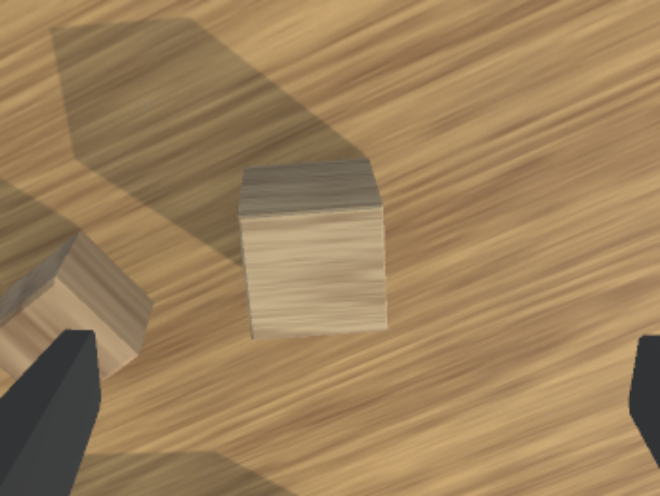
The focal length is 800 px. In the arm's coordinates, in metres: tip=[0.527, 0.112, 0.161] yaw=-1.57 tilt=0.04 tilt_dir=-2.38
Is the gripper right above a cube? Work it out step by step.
Cube: at (313, 248)
Spot straight below the gripper: (327, 147)
Offset right in the image ≈ -0.005 m
Offset up in the image ≈ -0.015 m
Image right, in the arm's axes = (cos(yaw), sin(yaw)) = (cos(-1.57), sin(-1.57)) = (0.001, -1.000)
Image up, in the arm's axes = (-sin(yaw), cos(yaw)) = (1.000, 0.001)
Move = offset right · image right + offset up · image up = -0.005 · (0.001, -1.000) + (-0.015) · (1.000, 0.001) = (-0.015, 0.005) m
New position = tip + move = (0.527, 0.112) + (-0.015, 0.005) = (0.512, 0.117) m
Distance to move = √((-0.015)² + 0.005²) = 0.016 m
Lined up (within 0.02 m)? 0.016 < 0.02, so yes
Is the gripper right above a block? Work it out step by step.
Block: at (69, 302)
Spot straight below the gripper: (327, 147)
Offset right in the image ≈ -0.071 m
Offset up in the image ≈ -0.033 m
Image right, in the arm's axes = (cos(yaw), sin(yaw)) = (cos(-1.57), sin(-1.57)) = (0.001, -1.000)
Image up, in the arm's axes = (-sin(yaw), cos(yaw)) = (1.000, 0.001)
Move = offset right · image right + offset up · image up = -0.071 · (0.001, -1.000) + (-0.033) · (1.000, 0.001) = (-0.033, 0.071) m
New position = tip + move = (0.527, 0.112) + (-0.033, 0.071) = (0.494, 0.183) m
Distance to move = √((-0.033)² + 0.071²) = 0.078 m
Lined up (within 0.02 m)? 0.078 ≥ 0.02, so no
